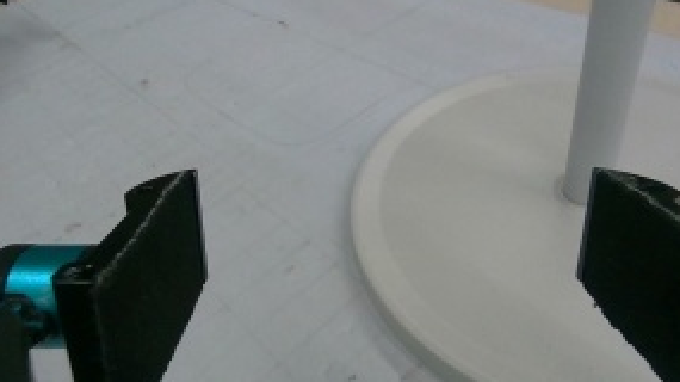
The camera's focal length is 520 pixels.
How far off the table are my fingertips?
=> 0.099 m
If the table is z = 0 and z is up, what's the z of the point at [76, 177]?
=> 0.000 m
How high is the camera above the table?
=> 0.180 m
